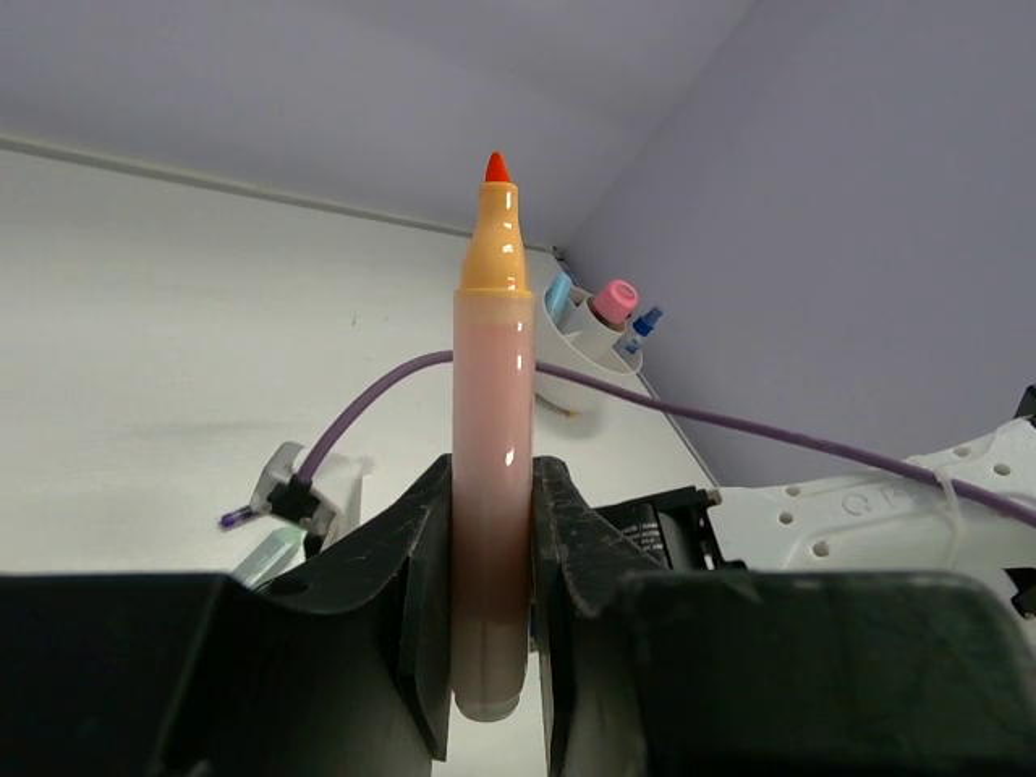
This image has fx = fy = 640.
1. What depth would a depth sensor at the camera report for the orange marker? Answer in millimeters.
113 millimetres.
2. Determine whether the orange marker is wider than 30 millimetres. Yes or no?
No.
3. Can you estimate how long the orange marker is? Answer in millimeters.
107 millimetres.
